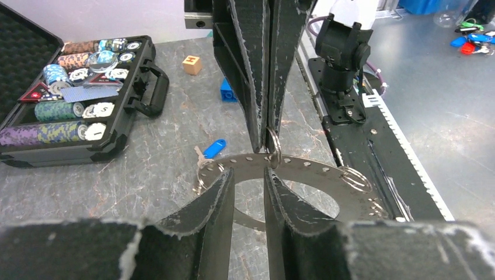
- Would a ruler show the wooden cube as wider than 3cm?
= yes
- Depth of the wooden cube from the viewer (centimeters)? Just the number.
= 57.0
